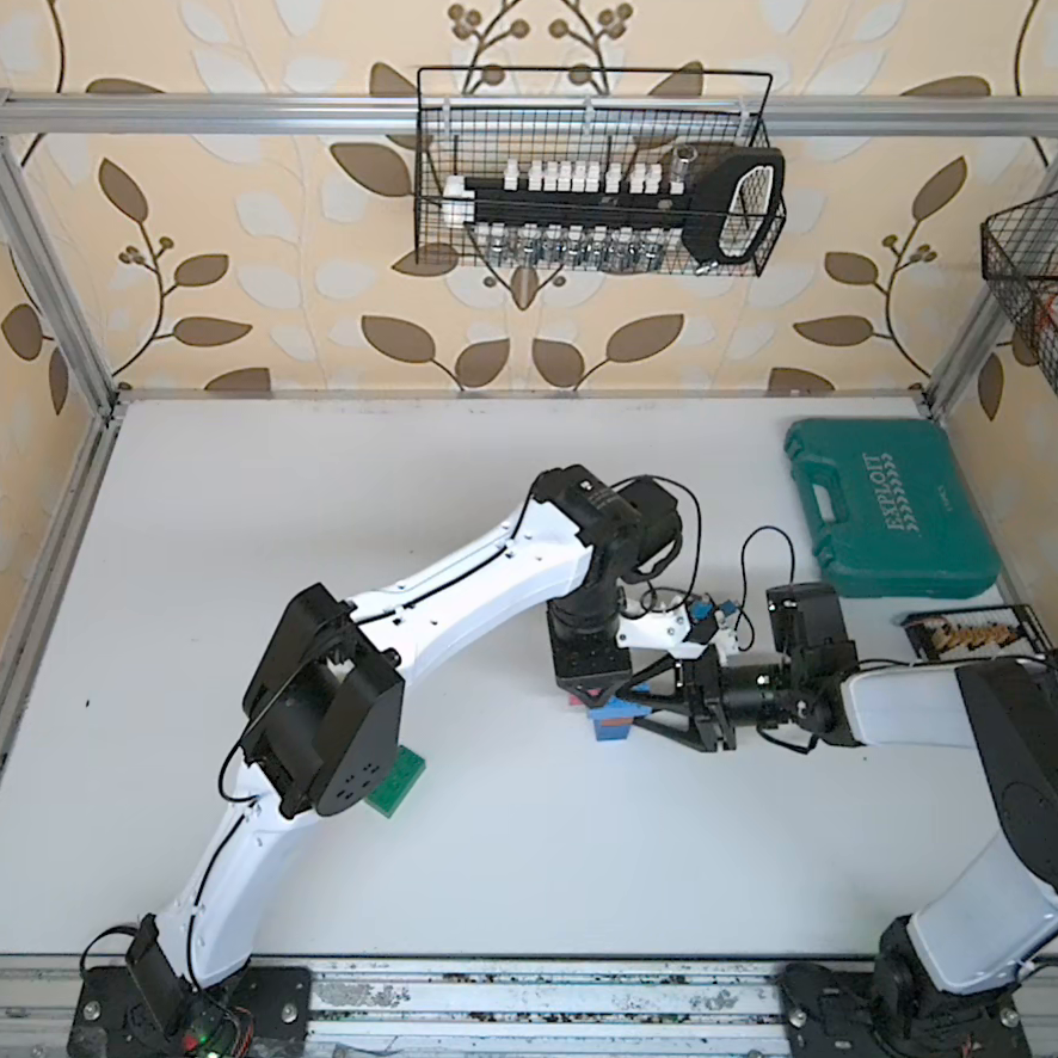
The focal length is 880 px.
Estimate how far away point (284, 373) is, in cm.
124.1
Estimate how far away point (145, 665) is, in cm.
98.8
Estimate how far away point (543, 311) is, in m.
1.152
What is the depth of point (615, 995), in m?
0.768
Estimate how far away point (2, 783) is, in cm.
91.3
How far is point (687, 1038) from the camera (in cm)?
74.5
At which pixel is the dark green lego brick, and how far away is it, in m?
(405, 769), 0.882 m
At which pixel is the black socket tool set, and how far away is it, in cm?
(702, 205), 84.8 cm
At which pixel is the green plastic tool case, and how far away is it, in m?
(892, 510), 1.036 m
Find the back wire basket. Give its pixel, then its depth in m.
(471, 122), 0.926 m
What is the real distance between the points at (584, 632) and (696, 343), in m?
0.588
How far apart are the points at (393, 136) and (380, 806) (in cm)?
70.6
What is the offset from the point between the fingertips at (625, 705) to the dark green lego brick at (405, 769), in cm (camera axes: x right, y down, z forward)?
-22.1, 6.4, -0.1
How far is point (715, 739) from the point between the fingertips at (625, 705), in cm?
9.3
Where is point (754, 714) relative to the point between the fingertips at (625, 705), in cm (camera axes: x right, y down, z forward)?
10.8, -0.8, -6.7
